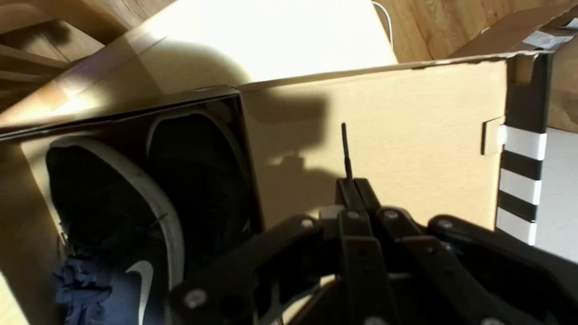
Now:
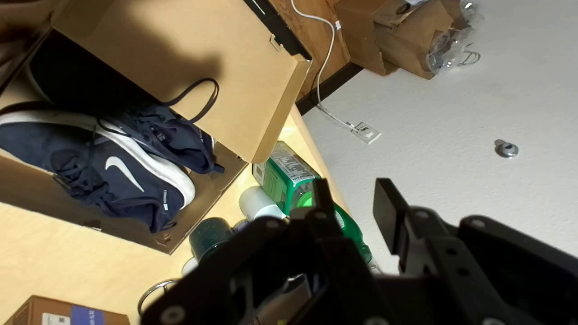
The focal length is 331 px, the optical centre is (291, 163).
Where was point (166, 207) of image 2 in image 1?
hidden
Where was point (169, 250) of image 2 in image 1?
out of view
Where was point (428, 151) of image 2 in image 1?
out of view
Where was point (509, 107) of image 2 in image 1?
out of view
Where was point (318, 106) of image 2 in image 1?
hidden
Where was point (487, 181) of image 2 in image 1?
out of view
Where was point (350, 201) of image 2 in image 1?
hidden
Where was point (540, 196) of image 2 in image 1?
out of view
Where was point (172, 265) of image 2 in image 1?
out of view
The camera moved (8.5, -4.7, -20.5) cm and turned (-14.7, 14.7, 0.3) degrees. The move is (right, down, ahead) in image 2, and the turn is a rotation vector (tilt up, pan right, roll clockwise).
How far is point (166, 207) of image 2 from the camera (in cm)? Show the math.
Same point in image 1: hidden, so can't triangulate
Estimated depth ≈ 53.5 cm
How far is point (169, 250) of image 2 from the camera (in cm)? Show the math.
Same point in image 1: out of view, so can't triangulate
Estimated depth ≈ 57.4 cm
